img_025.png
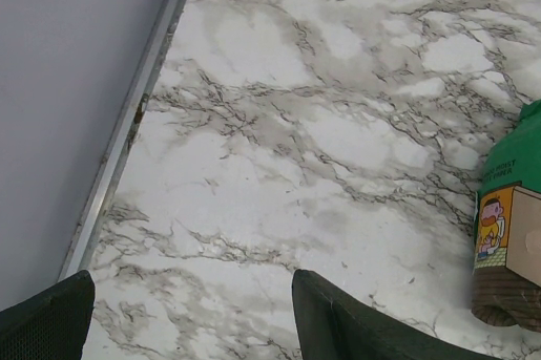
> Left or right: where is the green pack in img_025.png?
Right.
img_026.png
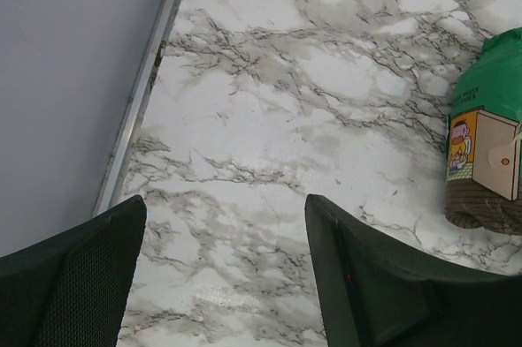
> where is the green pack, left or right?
Right.
